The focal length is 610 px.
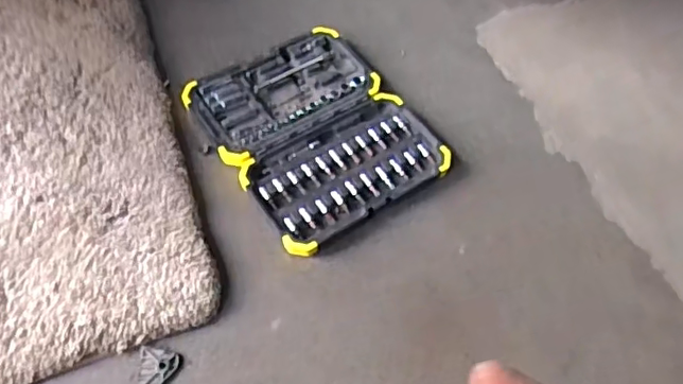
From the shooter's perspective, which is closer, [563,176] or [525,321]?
[525,321]

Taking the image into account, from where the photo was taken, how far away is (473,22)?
3.428ft

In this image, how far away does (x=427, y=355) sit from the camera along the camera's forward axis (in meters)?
0.692

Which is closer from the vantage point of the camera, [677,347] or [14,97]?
[677,347]

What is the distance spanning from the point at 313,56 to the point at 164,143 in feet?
0.879

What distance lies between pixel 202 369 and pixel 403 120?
0.437 m

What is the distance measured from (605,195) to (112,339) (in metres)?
0.660

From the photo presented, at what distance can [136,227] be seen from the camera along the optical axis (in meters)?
0.758

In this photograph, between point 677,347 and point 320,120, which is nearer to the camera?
point 677,347

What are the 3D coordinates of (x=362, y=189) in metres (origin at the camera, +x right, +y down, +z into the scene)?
(0.028, -0.004, 0.812)

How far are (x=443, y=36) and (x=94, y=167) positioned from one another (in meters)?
0.586

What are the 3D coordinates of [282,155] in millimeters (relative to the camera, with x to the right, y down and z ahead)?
(-80, -50, 828)

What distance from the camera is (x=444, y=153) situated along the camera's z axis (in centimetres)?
83.4

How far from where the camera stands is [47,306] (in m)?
0.697

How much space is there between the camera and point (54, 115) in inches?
33.64

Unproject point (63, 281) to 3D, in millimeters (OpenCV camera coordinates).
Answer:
(-327, 105, 714)

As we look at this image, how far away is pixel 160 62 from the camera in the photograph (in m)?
0.927

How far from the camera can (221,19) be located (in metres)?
0.995

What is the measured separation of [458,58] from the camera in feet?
3.239

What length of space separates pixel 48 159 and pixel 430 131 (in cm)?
52.2

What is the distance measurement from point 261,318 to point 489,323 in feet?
0.886
